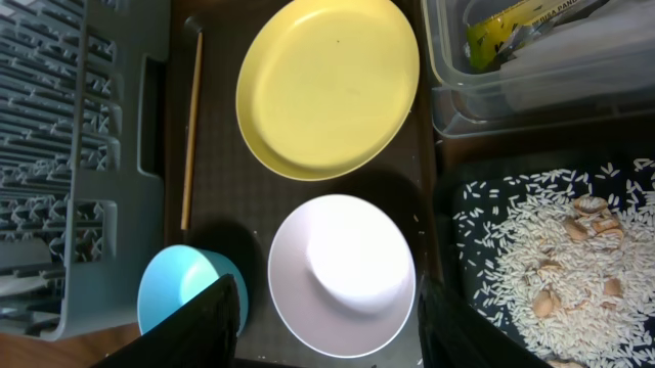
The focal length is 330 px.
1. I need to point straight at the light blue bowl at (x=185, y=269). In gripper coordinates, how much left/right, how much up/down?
left 15.1 cm / down 16.2 cm
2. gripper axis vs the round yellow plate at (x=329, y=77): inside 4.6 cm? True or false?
true
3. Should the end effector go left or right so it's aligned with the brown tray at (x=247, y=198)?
left
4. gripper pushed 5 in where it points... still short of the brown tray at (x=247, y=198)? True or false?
true
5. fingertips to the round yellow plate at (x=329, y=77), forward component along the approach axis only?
26.2 cm
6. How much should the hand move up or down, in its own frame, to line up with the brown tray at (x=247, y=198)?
down 8.9 cm
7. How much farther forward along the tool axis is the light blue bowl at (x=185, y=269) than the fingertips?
21.2 cm
